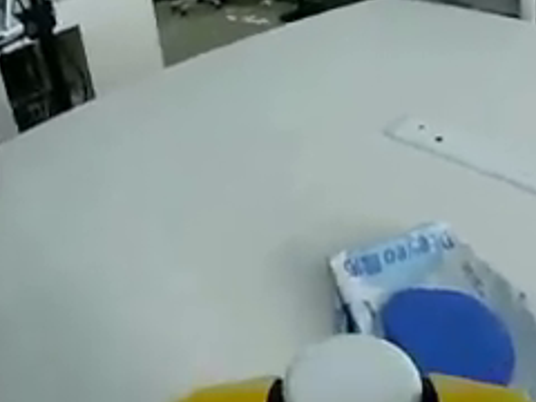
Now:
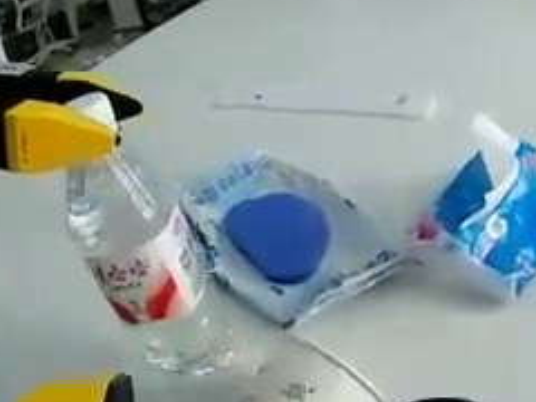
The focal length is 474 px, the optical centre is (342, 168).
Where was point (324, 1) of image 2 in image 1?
[512, 35]
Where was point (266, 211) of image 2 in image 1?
[440, 311]
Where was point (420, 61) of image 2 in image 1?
out of view
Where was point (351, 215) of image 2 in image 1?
out of view
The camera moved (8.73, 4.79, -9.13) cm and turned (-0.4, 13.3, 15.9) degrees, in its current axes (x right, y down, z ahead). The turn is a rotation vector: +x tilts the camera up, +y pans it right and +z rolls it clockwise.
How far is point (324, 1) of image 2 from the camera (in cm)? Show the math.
Match in image 1: (512, 35)
Lens distortion: too large to triangulate
Depth: about 101.9 cm
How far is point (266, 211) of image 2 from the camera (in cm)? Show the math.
Match in image 1: (440, 311)
Lens distortion: too large to triangulate
Depth: about 41.8 cm
